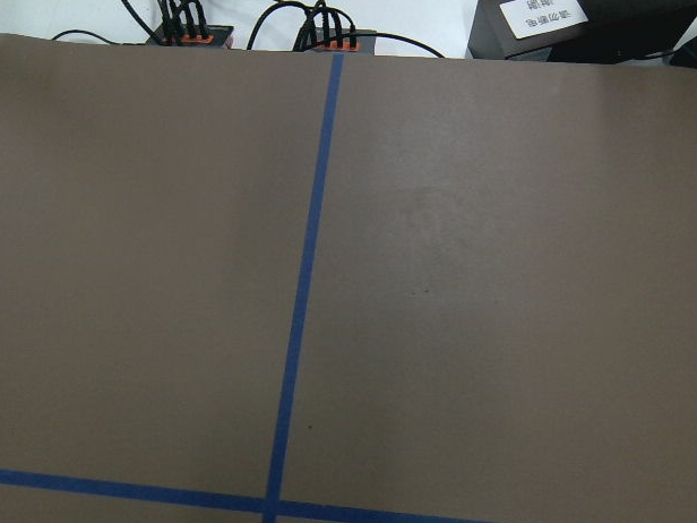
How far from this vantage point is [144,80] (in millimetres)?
501

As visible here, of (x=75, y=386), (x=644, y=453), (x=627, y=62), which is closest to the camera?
(x=644, y=453)

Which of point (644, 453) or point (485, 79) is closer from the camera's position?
point (644, 453)

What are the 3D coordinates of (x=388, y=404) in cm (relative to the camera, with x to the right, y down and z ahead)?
(3.0, 10.8, 39.3)

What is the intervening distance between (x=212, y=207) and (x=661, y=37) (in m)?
0.522

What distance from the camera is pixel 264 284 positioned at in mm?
429

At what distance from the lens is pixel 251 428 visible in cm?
39.3

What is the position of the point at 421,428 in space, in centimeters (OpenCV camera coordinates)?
(5.4, 12.4, 38.7)

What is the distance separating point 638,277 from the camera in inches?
16.38

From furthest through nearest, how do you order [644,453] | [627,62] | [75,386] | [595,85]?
[627,62] → [595,85] → [75,386] → [644,453]

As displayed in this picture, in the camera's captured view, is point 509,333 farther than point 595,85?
No

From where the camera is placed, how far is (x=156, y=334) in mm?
420

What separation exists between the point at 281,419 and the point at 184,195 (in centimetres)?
21.1

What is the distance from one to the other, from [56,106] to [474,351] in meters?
0.443

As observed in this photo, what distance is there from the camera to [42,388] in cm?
41.0

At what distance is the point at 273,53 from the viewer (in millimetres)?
505

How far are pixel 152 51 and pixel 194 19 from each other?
14.0 centimetres

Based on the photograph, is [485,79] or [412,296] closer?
[412,296]

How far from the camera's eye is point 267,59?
0.503 meters

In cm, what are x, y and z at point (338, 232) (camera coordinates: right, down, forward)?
(-0.8, -2.4, 44.1)

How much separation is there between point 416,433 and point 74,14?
2.178ft

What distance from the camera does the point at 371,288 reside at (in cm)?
42.4

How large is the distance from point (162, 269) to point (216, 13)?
38.8 cm
